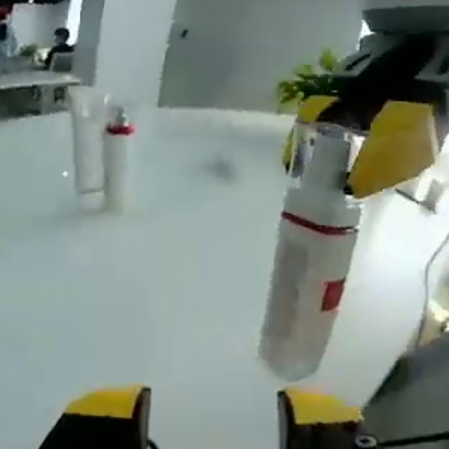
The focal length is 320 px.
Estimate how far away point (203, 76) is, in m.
3.020
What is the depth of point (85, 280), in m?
0.335
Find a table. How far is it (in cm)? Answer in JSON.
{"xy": [20, 289], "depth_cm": 29.9}
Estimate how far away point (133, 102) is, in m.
2.594
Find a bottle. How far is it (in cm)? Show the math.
Position in the image: (304, 281)
Edge pixels: (275, 247), (349, 263)
Size in pixels = √((349 − 275)² + (263 − 247)²) = 76 px
True size ≈ 3.3 cm
Distance = focal length × true size ÷ size in pixels = 320 × 3.3 ÷ 76 = 13.9 cm
